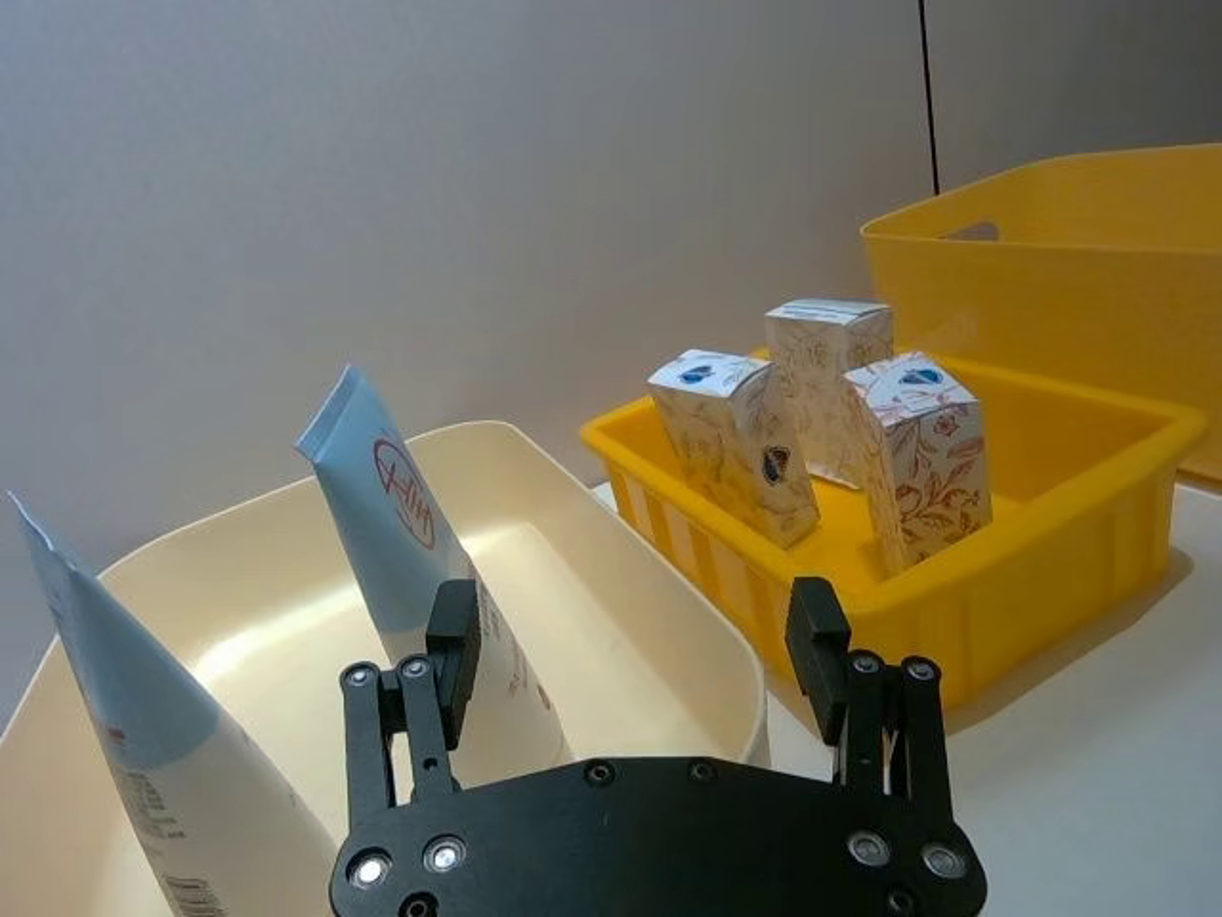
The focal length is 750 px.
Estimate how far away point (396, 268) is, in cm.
44.0
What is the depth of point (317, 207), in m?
0.414
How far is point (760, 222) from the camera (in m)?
0.525
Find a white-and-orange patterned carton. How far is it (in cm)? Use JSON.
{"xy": [718, 402], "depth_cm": 34.9}
